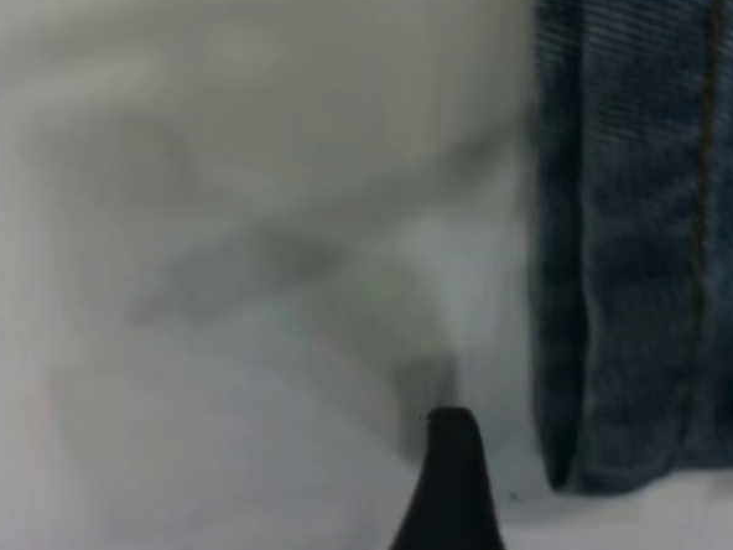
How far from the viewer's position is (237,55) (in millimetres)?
110

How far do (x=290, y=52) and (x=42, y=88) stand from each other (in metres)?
0.037

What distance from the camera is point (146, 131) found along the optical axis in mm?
114

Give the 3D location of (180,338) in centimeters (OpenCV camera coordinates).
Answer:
(-3.1, 1.1, 12.7)

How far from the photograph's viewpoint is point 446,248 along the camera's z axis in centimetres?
12.1

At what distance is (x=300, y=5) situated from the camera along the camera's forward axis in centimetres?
10.7

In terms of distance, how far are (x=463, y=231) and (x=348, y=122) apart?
0.082ft

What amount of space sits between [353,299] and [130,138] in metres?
0.042

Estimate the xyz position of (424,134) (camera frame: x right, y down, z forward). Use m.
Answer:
(0.009, -0.021, 0.114)

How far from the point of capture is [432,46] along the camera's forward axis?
10.9 cm

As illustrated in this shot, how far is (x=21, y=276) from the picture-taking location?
0.123 m

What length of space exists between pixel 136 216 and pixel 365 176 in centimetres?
3.6

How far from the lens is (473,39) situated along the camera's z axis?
109mm

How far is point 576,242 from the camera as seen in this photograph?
0.117 meters

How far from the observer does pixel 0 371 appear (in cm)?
12.9

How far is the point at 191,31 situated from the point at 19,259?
46mm

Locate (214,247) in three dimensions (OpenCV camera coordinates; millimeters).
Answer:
(-24, -4, 121)

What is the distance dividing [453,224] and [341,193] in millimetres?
18
